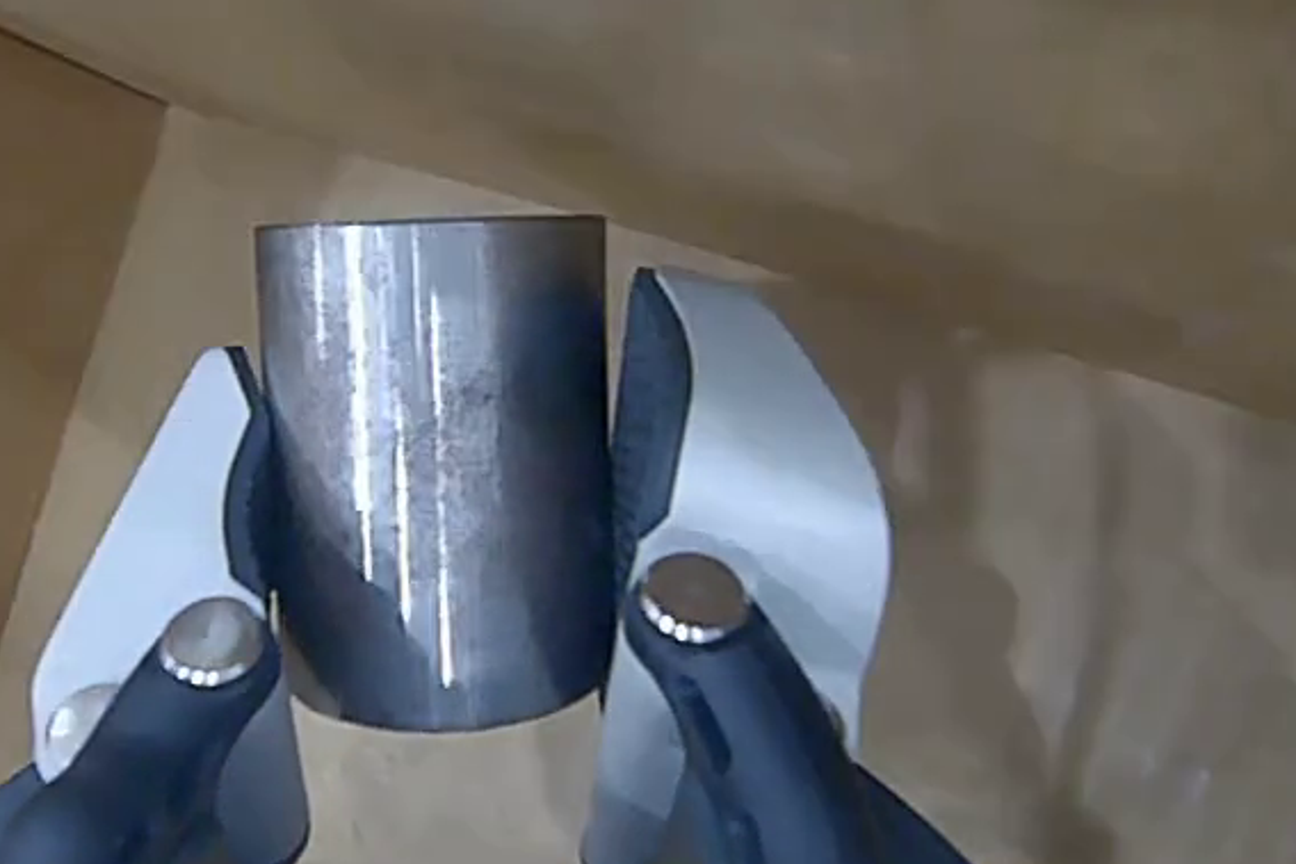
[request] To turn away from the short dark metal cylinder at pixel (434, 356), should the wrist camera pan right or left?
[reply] right
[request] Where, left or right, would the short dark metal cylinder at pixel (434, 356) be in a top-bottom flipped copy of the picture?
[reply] left
